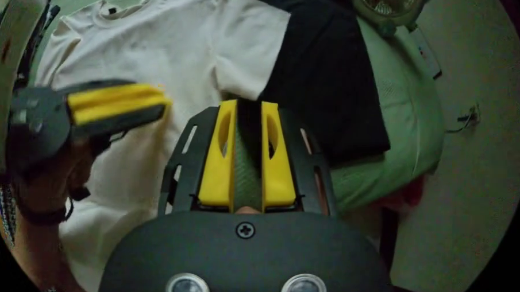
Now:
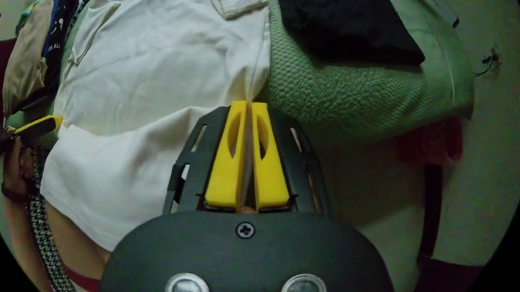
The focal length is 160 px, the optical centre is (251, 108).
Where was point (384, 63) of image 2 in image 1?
[344, 161]
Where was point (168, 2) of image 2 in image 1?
[123, 55]
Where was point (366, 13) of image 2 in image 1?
[341, 101]
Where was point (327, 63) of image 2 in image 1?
hidden
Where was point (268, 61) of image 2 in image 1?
hidden
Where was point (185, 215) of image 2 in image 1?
on the gripper
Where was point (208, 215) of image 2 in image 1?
on the gripper
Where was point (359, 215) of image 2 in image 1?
hidden
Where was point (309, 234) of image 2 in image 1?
on the gripper
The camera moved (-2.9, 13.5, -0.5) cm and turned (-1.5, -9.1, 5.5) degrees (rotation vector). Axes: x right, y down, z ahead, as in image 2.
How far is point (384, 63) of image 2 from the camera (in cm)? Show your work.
Match in image 1: (344, 161)
Lens distortion: too large to triangulate
Estimated depth ≈ 20.1 cm
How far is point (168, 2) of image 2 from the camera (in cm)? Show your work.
Match in image 1: (123, 55)
Lens distortion: too large to triangulate
Estimated depth ≈ 25.2 cm
